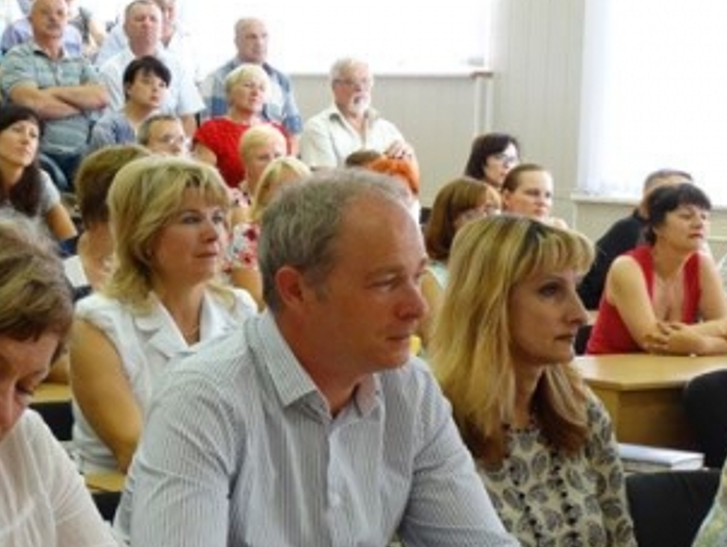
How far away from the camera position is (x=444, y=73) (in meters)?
11.8

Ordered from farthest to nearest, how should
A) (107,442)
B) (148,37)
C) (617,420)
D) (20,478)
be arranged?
(148,37)
(617,420)
(107,442)
(20,478)

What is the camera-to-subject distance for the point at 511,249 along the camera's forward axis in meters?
3.15

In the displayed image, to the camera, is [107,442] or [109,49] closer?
[107,442]

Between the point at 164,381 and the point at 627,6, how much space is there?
338 inches

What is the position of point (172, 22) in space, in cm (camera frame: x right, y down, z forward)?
(-118, -155, 1155)

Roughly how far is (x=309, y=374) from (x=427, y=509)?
0.29 metres

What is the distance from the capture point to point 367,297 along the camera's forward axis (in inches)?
99.1

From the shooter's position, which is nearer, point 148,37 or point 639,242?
point 639,242

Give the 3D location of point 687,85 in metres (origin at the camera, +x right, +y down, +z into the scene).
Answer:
(1.80, -1.05, 10.55)

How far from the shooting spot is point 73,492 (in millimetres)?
2270

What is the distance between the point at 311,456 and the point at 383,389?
0.51 feet

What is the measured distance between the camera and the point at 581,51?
11.0 meters

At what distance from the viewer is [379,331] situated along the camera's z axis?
2.51 meters

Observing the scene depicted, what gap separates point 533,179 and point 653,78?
332cm

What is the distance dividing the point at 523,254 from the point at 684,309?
3.23 metres

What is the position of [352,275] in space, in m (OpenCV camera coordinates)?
(-0.01, 0.00, 2.52)

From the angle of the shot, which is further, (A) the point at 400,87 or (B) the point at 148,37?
(A) the point at 400,87

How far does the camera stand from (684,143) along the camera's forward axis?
415 inches

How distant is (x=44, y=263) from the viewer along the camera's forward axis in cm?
207

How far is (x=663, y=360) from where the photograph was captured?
5.80 m

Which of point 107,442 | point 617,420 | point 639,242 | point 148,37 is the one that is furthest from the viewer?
point 148,37

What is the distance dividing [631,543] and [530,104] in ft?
27.2
